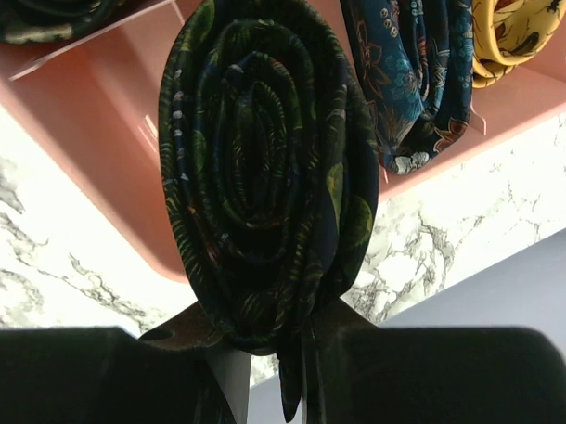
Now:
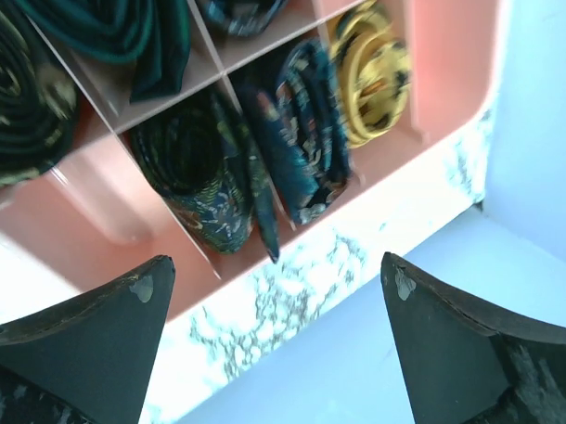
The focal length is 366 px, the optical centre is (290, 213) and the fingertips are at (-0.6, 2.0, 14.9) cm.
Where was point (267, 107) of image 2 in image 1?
out of view
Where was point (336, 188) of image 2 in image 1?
[446, 136]
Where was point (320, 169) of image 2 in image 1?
[427, 108]
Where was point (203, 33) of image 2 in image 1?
out of view
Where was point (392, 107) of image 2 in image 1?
[545, 22]
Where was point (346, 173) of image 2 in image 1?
[464, 114]
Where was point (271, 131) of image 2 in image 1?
[370, 10]
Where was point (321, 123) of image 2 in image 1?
[438, 44]
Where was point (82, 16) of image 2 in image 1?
out of view
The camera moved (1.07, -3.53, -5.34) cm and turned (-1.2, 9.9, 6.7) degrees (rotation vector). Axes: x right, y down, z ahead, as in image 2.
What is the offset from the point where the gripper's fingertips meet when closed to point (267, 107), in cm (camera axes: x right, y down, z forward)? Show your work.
Same point in image 1: out of view, so can't triangulate
Depth by eye ≈ 16.6 cm
Right of the camera = (x − centre x) × depth ÷ focal length = (267 − 290) × 16.6 ÷ 366 = -1.0 cm
Down from the camera = (y − centre y) × depth ÷ focal length = (107 − 213) × 16.6 ÷ 366 = -4.8 cm
Offset = (right, down, depth) − fingertips = (-1.0, -4.8, 16.6) − (-0.6, 2.0, 14.9) = (-0.4, -6.8, 1.7) cm
Is that point where the fingertips would close? no
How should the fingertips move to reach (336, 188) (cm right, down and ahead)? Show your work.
Same point in image 1: (446, 136)
Lens distortion: small
Corrected for the turn = (446, 136) rotated by (1.2, -9.9, -6.7) degrees = (367, 119)
Parallax in y = 119 − 188 = -69 px
Pixels from centre = 119 − 213 = -94 px
Depth = (focal length × move down − pixels from centre × move ahead) ÷ parallax = (366 × (-3.53) − (-94) × (-5.34)) ÷ (-69) = (-1291.98 − 501.96) ÷ (-69) = -1793.94 ÷ (-69) = 26.0 cm
Right of the camera = (x − centre x) × depth ÷ focal length = (336 − 290) × 26.0 ÷ 366 = 3.3 cm
Down from the camera = (y − centre y) × depth ÷ focal length = (188 − 213) × 26.0 ÷ 366 = -1.8 cm
Offset = (right, down, depth) − fingertips = (3.3, -1.8, 26.0) − (-0.6, 2.0, 14.9) = (3.9, -3.8, 11.1) cm
Is that point where the fingertips would close? no
